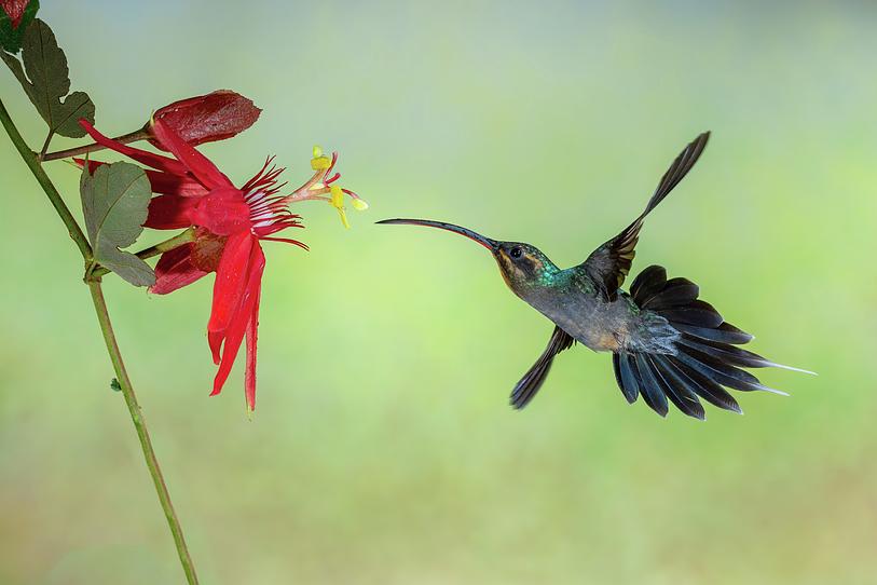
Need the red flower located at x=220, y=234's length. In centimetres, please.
around 8 cm
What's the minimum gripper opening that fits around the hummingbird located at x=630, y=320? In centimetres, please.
around 14 cm
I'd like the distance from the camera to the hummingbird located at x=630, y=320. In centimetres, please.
around 47 cm
